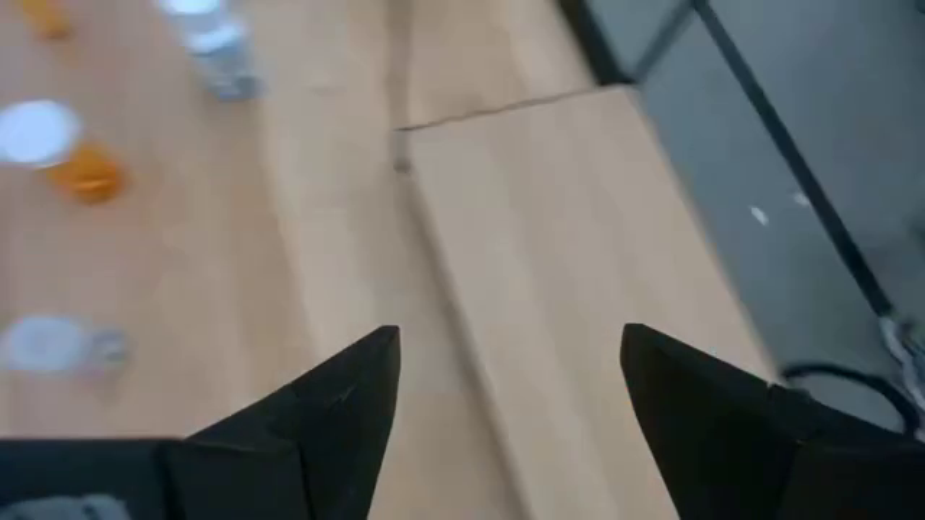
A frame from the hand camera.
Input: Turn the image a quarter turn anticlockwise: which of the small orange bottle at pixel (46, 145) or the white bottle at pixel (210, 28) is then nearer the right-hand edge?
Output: the small orange bottle
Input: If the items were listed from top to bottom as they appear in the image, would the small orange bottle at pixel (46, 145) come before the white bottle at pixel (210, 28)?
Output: no
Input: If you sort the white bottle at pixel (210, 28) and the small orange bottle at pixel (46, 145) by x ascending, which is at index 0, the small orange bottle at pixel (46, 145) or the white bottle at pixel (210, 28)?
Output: the small orange bottle
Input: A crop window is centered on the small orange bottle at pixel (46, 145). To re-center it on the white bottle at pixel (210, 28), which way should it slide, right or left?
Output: right
